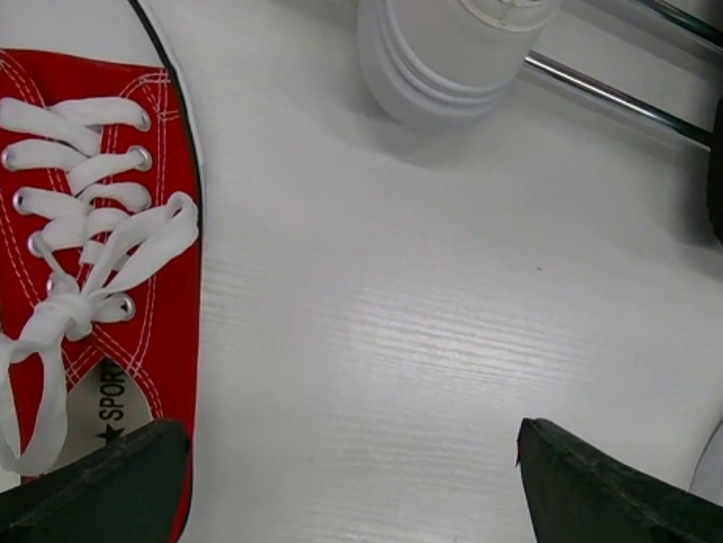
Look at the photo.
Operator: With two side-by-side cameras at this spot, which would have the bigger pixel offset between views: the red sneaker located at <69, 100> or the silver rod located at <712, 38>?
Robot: the red sneaker
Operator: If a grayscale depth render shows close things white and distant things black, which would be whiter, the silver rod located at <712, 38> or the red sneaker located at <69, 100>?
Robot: the red sneaker
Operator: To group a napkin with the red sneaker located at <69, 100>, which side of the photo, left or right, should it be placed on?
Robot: left
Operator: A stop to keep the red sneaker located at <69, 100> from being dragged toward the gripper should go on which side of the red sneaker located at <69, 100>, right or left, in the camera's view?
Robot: right
